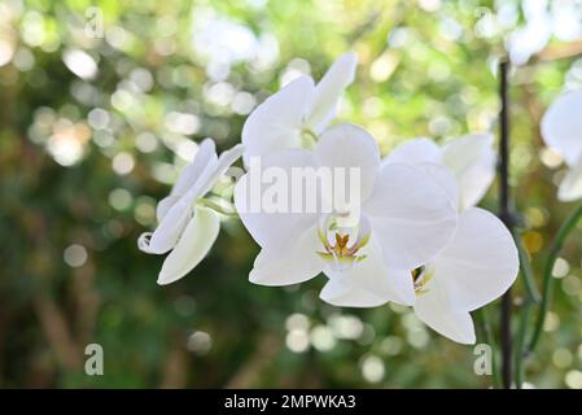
viewer distance to the vertical support rod at (504, 218) ... 62.6 cm.
the white petal at (410, 215) camera depth ... 51.9 cm.
the point at (411, 247) depth from viewpoint ... 52.0 cm.
the vertical support rod at (504, 218)–the green flower stem at (525, 309) distance ... 5.0 cm.
distance camera to the orchid lip at (341, 247) ... 51.7 cm.
the white orchid flower at (359, 245) camera range ... 52.5 cm.
